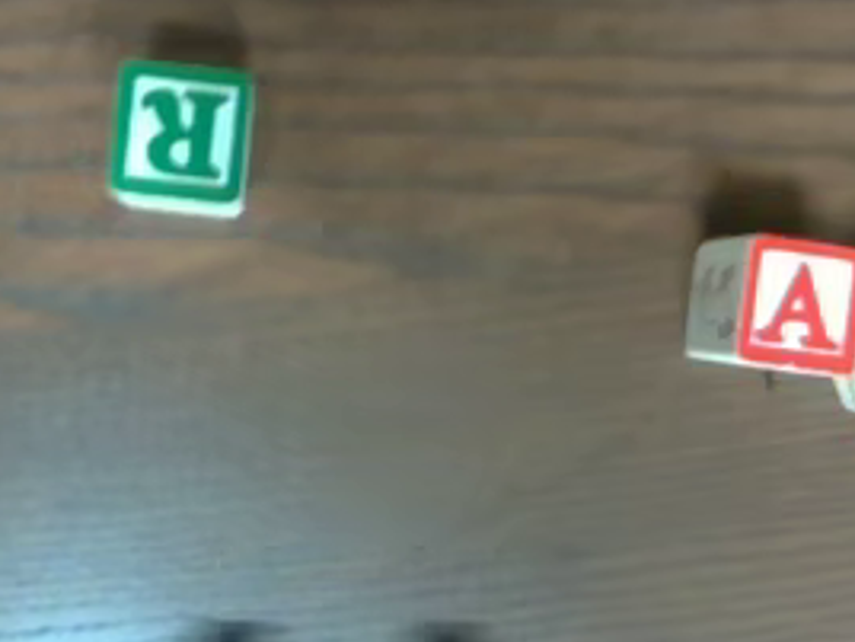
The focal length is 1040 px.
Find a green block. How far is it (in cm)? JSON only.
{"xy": [183, 107], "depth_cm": 22.9}
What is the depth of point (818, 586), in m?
0.271
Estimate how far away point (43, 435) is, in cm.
25.6
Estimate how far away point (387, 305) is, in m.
0.263
